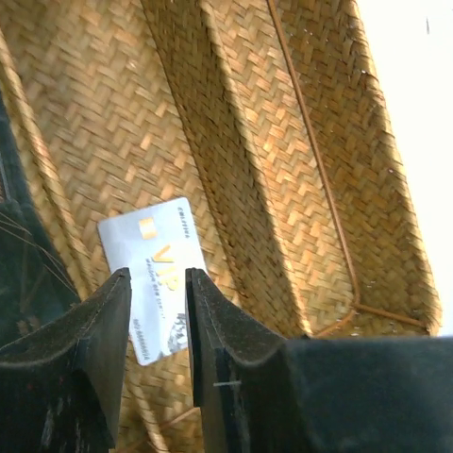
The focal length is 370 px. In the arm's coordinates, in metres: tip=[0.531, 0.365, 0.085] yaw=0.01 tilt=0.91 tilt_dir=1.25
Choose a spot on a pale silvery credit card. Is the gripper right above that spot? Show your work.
Pale silvery credit card: pixel (153, 241)
Spot straight below the gripper: (122, 262)
Gap right in the image ≈ 0.018 m
Gap up in the image ≈ 0.011 m
Image right, in the arm's axes = (cos(yaw), sin(yaw)) = (cos(0.01), sin(0.01)) = (1.000, 0.010)
Image up, in the arm's axes = (-sin(yaw), cos(yaw)) = (-0.010, 1.000)
Move = gap right · image right + gap up · image up = 0.018 · (1.000, 0.010) + 0.011 · (-0.010, 1.000) = (0.018, 0.011) m
New position = tip + move = (0.531, 0.365) + (0.018, 0.011) = (0.549, 0.376) m
Distance to move = √(0.018² + 0.011²) = 0.021 m
Lined up (within 0.02 m)? 0.021 ≥ 0.02, so no
